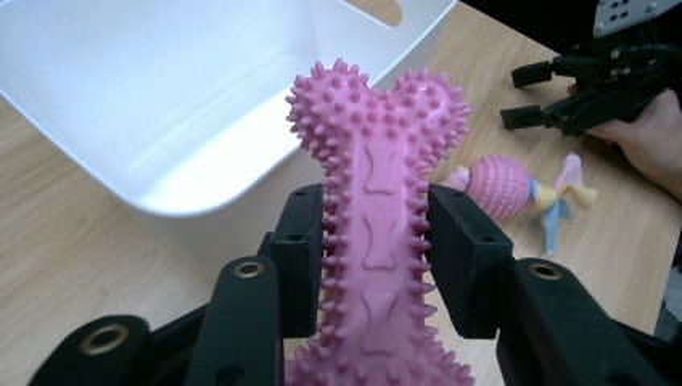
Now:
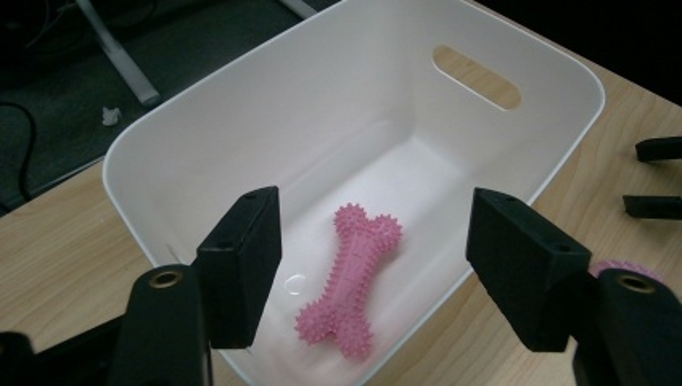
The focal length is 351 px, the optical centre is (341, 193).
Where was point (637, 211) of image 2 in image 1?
[510, 122]
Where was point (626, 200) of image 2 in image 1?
[502, 114]
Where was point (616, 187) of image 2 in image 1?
[497, 108]
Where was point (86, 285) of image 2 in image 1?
out of view
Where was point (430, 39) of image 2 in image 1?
out of view
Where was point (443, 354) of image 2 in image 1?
hidden
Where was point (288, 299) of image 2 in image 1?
hidden
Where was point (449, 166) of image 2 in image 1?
hidden
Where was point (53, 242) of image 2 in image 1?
out of view
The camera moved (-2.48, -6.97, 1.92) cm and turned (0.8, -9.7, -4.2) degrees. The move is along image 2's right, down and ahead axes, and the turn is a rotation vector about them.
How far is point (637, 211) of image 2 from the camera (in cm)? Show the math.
Match in image 1: (510, 122)
Lens distortion: small
Without the rotation = (510, 122) rotated by (-0.8, 9.7, 4.2) degrees = (595, 136)
Disparity in y = 136 - 211 = -75 px
Pixels from centre = 136 - 193 = -57 px
Depth = (focal length · move down - pixels from centre · move ahead) / disparity = (351 · (-6.97) - (-57) · 1.92) / (-75) = (-2446.47 - (-109.44)) / (-75) = -2337.03 / (-75) = 31.2 cm
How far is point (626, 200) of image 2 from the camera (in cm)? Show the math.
Match in image 1: (502, 114)
Lens distortion: small
Without the rotation = (502, 114) rotated by (-0.8, 9.7, 4.2) degrees = (586, 127)
Disparity in y = 127 - 200 = -73 px
Pixels from centre = 127 - 193 = -66 px
Depth = (focal length · move down - pixels from centre · move ahead) / disparity = (351 · (-6.97) - (-66) · 1.92) / (-73) = (-2446.47 - (-126.72)) / (-73) = -2319.75 / (-73) = 31.8 cm
